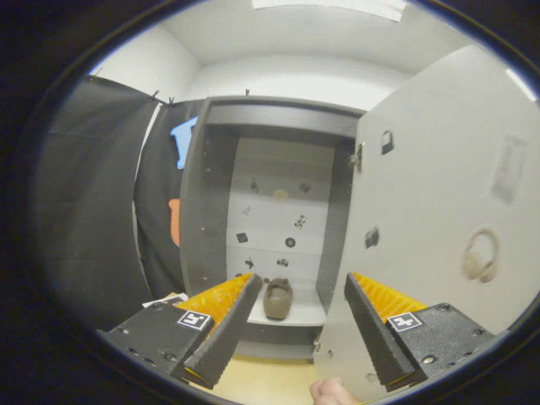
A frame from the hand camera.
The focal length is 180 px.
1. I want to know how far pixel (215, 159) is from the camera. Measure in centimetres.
46.8cm.
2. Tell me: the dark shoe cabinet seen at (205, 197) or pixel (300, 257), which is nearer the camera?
The dark shoe cabinet seen at (205, 197).
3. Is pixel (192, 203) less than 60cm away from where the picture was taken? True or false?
True.
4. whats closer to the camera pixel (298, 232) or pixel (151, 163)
Pixel (298, 232).
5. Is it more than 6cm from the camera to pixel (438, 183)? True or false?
True.
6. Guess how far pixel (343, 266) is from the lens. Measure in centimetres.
33.6cm.
